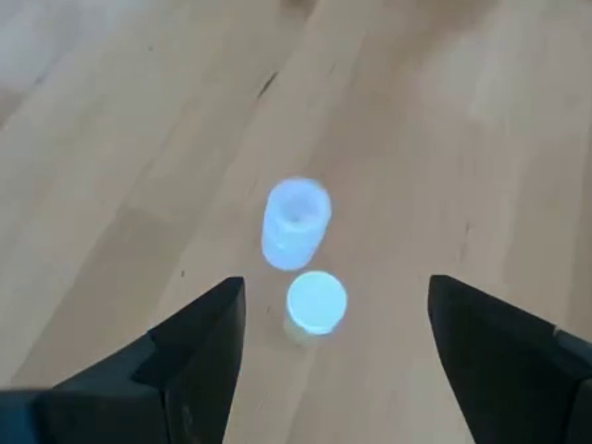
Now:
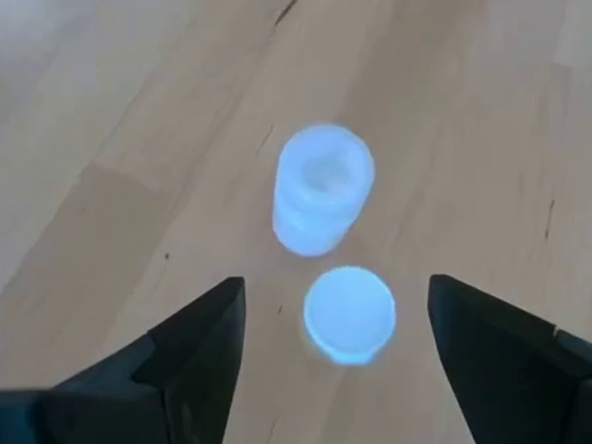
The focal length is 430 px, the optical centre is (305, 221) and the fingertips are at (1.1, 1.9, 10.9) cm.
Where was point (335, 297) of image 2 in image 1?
[307, 292]
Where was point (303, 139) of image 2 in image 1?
[283, 189]
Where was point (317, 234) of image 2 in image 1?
[293, 253]
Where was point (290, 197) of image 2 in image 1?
[274, 227]
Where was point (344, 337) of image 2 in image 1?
[313, 317]
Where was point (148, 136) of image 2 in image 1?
[166, 183]
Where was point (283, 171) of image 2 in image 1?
[269, 210]
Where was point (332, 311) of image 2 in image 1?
[305, 301]
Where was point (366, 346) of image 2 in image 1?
[328, 323]
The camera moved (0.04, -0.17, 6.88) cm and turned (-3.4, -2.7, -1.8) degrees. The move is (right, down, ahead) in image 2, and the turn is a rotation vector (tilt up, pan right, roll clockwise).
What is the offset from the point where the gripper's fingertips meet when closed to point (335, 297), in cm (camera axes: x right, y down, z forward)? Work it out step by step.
Same point in image 1: (307, 292)
Lens distortion: small
Without the rotation = (307, 292) rotated by (3.4, 2.7, 1.8) degrees = (325, 266)
Disparity in y = 266 − 297 = -31 px
Pixels from centre = 266 − 221 = 45 px
Depth = (focal length × move down − pixels from centre × move ahead) ÷ disparity = (430 × (-0.17) − 45 × 6.88) ÷ (-31) = (-73.1 − 309.6) ÷ (-31) = -382.7 ÷ (-31) = 12.3 cm
Right of the camera = (x − centre x) × depth ÷ focal length = (335 − 305) × 12.3 ÷ 430 = 0.9 cm
Down from the camera = (y − centre y) × depth ÷ focal length = (297 − 221) × 12.3 ÷ 430 = 2.2 cm
Offset = (right, down, depth) − fingertips = (0.9, 2.2, 12.3) − (1.1, 1.9, 10.9) = (-0.2, 0.3, 1.4) cm
Would the fingertips close on that exact spot? maybe
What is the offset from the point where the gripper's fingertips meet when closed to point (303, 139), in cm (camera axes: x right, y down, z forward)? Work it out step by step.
Same point in image 1: (283, 189)
Lens distortion: small
Without the rotation = (283, 189) rotated by (3.4, 2.7, 1.8) degrees = (305, 163)
Disparity in y = 163 − 139 = 24 px
Pixels from centre = 163 − 221 = -58 px
Depth = (focal length × move down − pixels from centre × move ahead) ÷ disparity = (430 × (-0.17) − (-58) × 6.88) ÷ 24 = (-73.1 − (-399.04)) ÷ 24 = 325.94 ÷ 24 = 13.6 cm
Right of the camera = (x − centre x) × depth ÷ focal length = (303 − 305) × 13.6 ÷ 430 = -0.1 cm
Down from the camera = (y − centre y) × depth ÷ focal length = (139 − 221) × 13.6 ÷ 430 = -2.6 cm
Offset = (right, down, depth) − fingertips = (-0.1, -2.6, 13.6) − (1.1, 1.9, 10.9) = (-1.2, -4.5, 2.7) cm
Would the fingertips close on that exact spot? no
